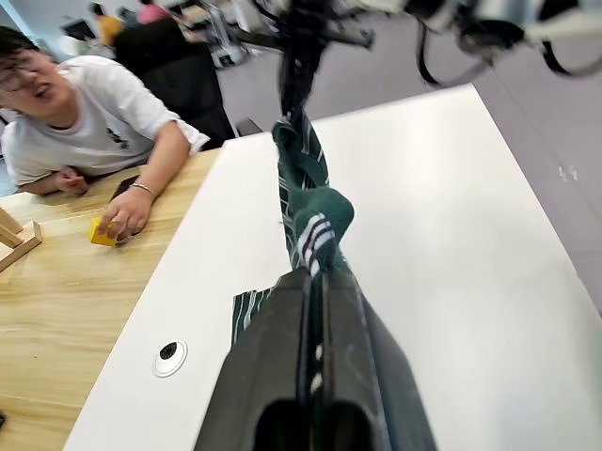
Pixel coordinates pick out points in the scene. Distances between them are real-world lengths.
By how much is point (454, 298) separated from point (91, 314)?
647 mm

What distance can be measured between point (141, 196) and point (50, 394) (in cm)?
43.5

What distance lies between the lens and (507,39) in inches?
9.91

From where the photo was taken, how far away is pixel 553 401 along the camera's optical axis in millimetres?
283

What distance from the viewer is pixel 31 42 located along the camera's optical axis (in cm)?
69.0

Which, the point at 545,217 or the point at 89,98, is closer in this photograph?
the point at 545,217

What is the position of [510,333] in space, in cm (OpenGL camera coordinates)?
(23.9, -10.5, -33.2)

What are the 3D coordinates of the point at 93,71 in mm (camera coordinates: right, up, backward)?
(-592, 479, -793)

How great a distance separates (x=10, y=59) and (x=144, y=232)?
1.678 feet

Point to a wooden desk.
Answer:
[56,318]

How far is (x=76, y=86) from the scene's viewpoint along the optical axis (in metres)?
0.79

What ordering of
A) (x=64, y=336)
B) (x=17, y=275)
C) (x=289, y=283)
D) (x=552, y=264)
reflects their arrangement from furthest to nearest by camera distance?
(x=17, y=275) > (x=64, y=336) > (x=552, y=264) > (x=289, y=283)

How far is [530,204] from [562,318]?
187 mm

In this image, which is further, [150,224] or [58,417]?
[150,224]

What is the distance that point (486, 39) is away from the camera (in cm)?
25.9

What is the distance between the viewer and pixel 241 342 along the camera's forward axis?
6.3 centimetres

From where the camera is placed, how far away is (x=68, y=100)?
0.78 m

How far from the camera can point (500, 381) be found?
0.31 m
